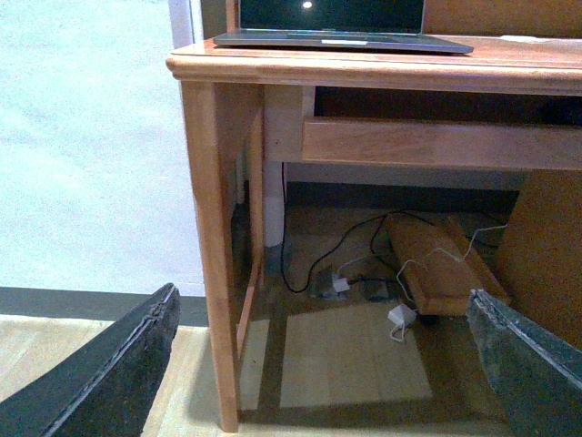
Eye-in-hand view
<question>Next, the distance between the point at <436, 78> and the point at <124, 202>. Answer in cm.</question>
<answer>67.2 cm.</answer>
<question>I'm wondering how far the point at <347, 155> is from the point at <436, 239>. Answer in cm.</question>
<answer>88.7 cm.</answer>
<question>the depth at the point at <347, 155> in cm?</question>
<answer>40.6 cm.</answer>
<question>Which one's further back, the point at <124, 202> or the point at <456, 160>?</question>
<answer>The point at <124, 202>.</answer>
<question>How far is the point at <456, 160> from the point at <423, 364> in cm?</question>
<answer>65.5 cm.</answer>
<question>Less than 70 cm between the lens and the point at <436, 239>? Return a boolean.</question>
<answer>False</answer>
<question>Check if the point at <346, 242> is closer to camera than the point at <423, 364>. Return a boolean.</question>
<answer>False</answer>
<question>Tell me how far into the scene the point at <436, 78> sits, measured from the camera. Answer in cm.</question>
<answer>37.2 cm.</answer>
